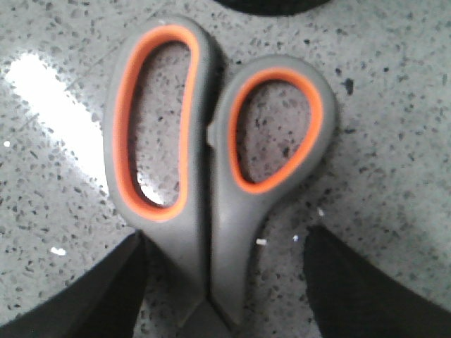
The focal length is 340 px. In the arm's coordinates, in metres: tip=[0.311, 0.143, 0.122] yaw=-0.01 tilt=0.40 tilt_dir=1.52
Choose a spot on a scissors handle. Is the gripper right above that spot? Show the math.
Scissors handle: at (174, 227)
Spot straight below the gripper: (230, 255)
Offset right in the picture ≈ -0.018 m
Offset up in the picture ≈ 0.010 m
Picture right, in the arm's axes = (cos(yaw), sin(yaw)) = (cos(-0.01), sin(-0.01)) = (1.000, -0.010)
Picture up, in the arm's axes = (-sin(yaw), cos(yaw)) = (0.010, 1.000)
Move = offset right × picture right + offset up × picture up = -0.018 × (1.000, -0.010) + 0.010 × (0.010, 1.000) = (-0.018, 0.010) m
Target = tip + move = (0.311, 0.143) + (-0.018, 0.010) = (0.293, 0.153) m
Length of the move = √((-0.018)² + 0.010²) = 0.021 m
Lined up (within 0.02 m)? 0.021 ≥ 0.02, so no
